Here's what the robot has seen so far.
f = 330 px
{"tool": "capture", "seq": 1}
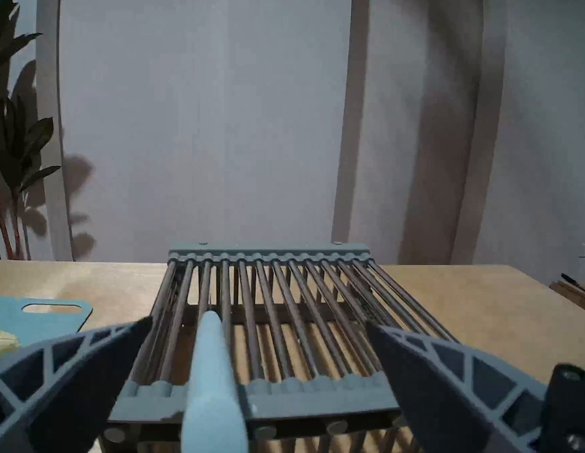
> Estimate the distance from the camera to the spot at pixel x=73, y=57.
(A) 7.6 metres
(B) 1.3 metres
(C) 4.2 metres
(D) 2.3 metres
B
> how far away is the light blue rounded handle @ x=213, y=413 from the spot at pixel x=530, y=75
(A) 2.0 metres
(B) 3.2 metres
A
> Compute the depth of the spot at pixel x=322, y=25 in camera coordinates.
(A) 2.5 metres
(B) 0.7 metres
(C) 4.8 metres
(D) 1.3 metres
D
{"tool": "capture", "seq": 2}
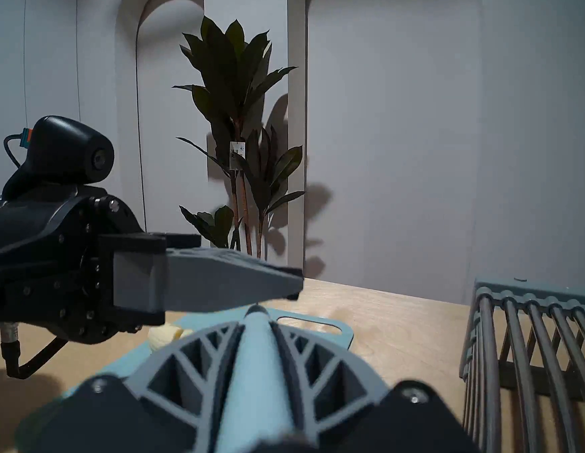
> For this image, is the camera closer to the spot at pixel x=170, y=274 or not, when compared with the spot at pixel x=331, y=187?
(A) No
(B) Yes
B
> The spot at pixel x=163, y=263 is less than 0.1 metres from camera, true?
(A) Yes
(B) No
B
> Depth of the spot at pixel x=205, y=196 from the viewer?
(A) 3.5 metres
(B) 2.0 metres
B
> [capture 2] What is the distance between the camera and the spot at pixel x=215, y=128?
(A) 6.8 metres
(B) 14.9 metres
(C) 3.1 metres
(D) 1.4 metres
D
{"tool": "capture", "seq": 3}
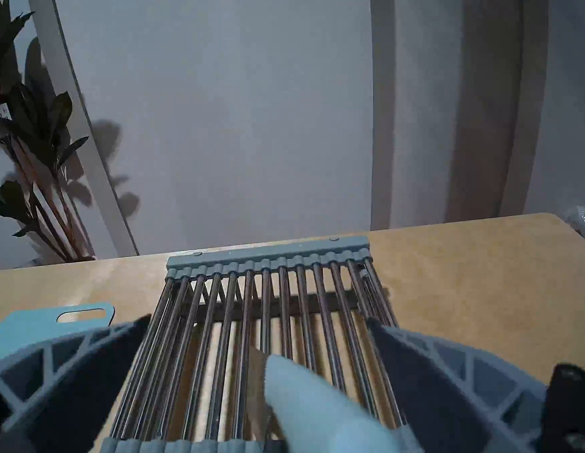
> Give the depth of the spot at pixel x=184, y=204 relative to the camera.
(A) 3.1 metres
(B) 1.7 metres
B
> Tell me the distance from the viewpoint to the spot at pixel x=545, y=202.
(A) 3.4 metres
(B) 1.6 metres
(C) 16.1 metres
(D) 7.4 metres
B
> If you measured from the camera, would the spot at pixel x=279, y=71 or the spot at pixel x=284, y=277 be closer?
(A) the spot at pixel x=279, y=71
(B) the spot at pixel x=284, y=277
B
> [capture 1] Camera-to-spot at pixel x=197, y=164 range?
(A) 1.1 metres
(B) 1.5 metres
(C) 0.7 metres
B
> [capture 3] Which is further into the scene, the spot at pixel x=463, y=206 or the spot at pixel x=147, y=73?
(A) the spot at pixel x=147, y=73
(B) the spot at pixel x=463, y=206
B
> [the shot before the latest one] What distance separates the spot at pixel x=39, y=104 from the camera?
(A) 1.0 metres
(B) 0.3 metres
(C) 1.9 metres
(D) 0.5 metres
C
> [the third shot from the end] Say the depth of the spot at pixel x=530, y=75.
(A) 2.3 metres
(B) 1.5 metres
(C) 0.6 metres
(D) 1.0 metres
B
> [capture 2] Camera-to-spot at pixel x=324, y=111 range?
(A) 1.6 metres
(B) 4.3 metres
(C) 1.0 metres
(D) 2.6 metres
A
